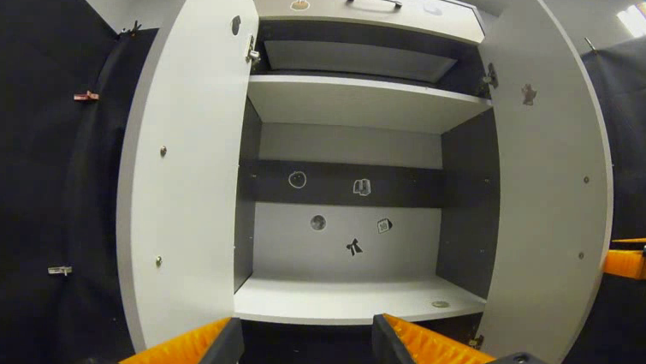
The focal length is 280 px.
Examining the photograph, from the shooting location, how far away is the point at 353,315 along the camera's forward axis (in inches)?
16.87

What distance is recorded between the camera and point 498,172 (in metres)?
0.471

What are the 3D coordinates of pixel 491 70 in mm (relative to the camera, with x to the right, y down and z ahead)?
(358, -267, 454)

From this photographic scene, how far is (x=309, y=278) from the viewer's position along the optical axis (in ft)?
2.182

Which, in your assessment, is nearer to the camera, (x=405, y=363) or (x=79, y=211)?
(x=405, y=363)

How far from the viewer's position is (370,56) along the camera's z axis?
64.2 cm

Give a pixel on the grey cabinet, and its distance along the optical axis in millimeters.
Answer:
(358, 136), 735 millimeters

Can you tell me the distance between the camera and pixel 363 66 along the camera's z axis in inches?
27.64

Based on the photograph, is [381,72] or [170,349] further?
[381,72]

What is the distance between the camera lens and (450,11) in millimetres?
496

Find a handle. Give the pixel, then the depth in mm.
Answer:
(375, 1), 497 mm

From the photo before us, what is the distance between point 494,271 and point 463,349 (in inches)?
17.90

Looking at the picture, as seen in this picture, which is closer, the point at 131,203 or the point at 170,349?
the point at 170,349

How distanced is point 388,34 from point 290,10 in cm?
22.7

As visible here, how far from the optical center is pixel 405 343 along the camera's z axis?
0.105 meters

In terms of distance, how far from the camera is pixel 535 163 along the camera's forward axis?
35.4 cm

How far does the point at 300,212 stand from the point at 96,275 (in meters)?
0.882

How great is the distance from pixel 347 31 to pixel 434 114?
293mm

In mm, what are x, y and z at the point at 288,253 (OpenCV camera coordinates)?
(-90, 217, 699)
